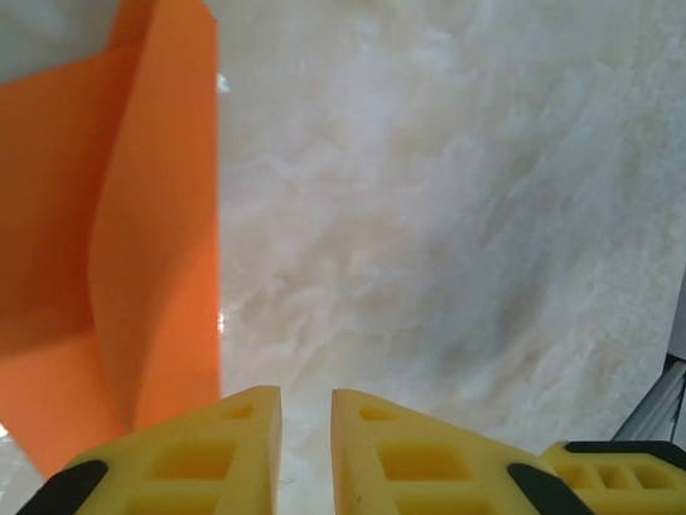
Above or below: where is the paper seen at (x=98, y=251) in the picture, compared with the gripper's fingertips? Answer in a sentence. In the picture, the paper seen at (x=98, y=251) is above the gripper's fingertips.
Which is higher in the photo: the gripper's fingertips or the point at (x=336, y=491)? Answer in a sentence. In the photo, the gripper's fingertips appear higher than the point at (x=336, y=491).
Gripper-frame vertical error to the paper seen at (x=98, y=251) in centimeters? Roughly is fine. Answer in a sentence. Relative to where the jaws point in the wrist view, the paper seen at (x=98, y=251) is 2cm up.
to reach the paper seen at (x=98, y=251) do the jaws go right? no
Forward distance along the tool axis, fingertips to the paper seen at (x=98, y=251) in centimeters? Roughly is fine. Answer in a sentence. Along the gripper's pointing direction, the paper seen at (x=98, y=251) lies ahead of the fingertips by 2cm.
